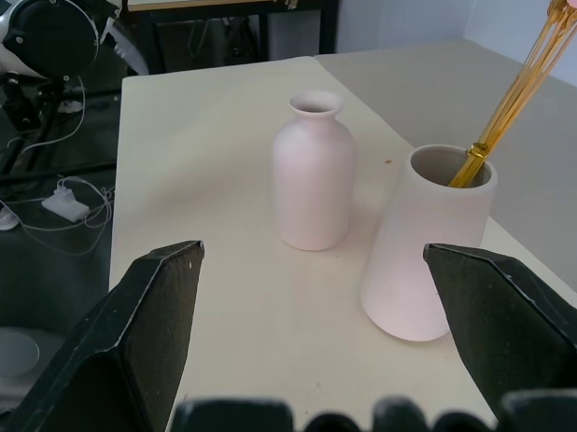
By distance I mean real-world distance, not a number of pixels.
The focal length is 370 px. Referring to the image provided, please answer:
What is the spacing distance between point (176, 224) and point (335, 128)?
205 mm

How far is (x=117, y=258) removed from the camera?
359 millimetres

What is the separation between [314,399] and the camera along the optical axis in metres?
0.258

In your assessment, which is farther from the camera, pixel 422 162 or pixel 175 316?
pixel 422 162

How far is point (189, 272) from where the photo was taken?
0.090 metres

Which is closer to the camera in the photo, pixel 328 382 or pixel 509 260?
pixel 509 260

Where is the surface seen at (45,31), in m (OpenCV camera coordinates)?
(-0.182, -0.139, 0.271)

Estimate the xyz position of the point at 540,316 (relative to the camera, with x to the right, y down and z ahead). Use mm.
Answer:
(43, 17, 63)

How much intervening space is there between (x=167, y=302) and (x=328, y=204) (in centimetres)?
25.7

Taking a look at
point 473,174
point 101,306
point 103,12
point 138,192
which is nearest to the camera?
point 101,306

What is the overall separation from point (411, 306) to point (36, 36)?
0.336 m

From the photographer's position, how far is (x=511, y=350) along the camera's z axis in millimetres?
70

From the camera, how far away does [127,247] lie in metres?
0.371

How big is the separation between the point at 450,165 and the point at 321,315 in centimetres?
15.8

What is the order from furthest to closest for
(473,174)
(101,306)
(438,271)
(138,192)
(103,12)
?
(138,192)
(103,12)
(473,174)
(438,271)
(101,306)

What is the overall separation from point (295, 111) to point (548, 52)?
16.3 centimetres

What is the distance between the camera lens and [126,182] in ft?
1.507

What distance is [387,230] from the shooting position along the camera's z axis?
25.3 cm

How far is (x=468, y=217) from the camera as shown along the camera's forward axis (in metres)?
0.217

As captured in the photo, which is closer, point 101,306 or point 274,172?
point 101,306

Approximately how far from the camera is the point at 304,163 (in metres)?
0.298

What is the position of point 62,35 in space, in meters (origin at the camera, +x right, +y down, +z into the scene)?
(-0.174, -0.139, 0.278)

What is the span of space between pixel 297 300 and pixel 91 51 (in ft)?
0.880
